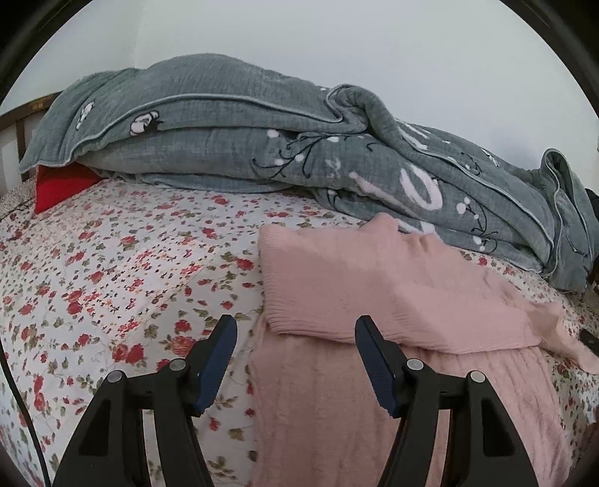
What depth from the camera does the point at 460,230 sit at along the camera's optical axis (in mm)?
354

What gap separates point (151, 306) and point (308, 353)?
14.5cm

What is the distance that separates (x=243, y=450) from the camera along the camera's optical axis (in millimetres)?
103

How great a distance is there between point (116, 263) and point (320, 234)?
0.874 ft

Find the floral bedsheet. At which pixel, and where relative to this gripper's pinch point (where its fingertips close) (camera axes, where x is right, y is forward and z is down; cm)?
(123, 270), offset (-19.7, 7.9, -2.4)

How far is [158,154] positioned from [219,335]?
0.410 m

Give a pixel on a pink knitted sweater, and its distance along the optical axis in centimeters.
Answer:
(374, 292), 21.8 centimeters

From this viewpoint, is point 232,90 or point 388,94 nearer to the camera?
point 232,90

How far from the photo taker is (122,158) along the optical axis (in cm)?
35.3

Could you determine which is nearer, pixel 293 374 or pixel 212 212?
pixel 293 374

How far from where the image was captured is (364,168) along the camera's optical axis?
13.05 inches

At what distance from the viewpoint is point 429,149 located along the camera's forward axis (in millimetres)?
372

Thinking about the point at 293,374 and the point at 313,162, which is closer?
the point at 293,374

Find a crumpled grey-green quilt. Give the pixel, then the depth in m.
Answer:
(300,150), 0.346 m

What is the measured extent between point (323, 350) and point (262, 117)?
35.2 centimetres

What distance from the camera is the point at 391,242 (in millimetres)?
304

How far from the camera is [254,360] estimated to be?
0.157m

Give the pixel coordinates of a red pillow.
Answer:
[59, 184]

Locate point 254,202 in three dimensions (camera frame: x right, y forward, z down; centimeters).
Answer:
(-7.2, 38.9, -10.1)

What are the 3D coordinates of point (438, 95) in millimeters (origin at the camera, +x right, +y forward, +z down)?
(433, 463, -501)

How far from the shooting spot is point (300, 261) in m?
0.223
